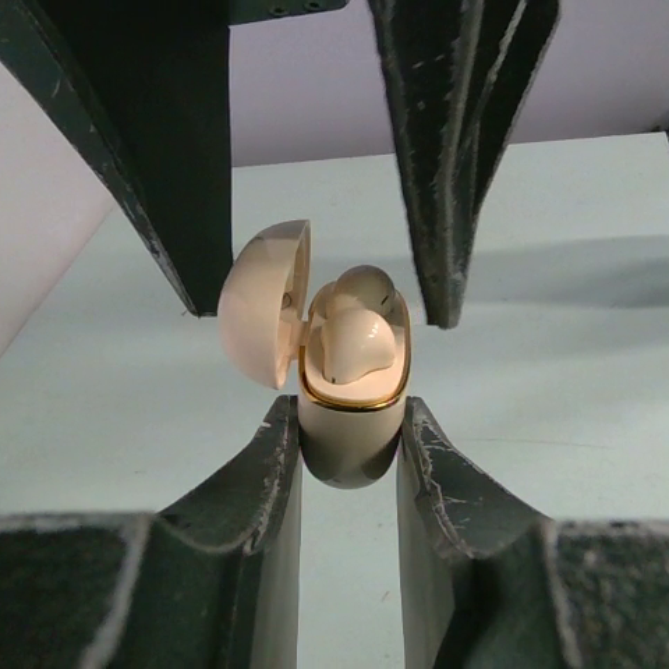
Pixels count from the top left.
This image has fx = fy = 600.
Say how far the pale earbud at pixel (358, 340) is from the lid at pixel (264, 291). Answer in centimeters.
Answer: About 2.0 centimeters.
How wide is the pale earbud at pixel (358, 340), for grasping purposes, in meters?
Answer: About 0.015 meters.
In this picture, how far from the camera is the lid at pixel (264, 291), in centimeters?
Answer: About 11.3 centimeters.
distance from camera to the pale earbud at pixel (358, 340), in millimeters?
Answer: About 117 millimeters.
